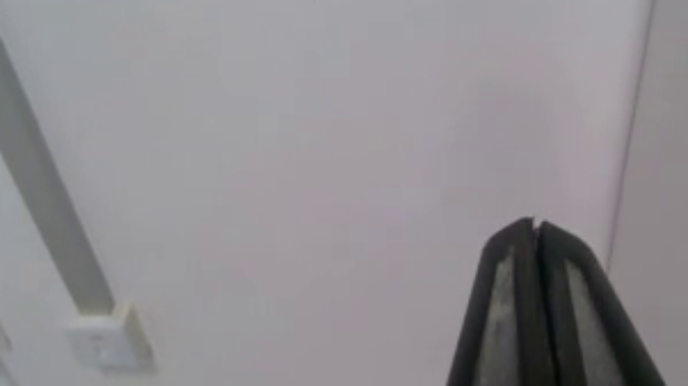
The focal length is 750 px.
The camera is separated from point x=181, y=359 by 1.039 meters.
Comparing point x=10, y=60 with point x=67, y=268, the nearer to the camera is point x=10, y=60.
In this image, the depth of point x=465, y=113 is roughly 0.760 meters.
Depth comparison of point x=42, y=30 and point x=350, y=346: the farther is point x=350, y=346.
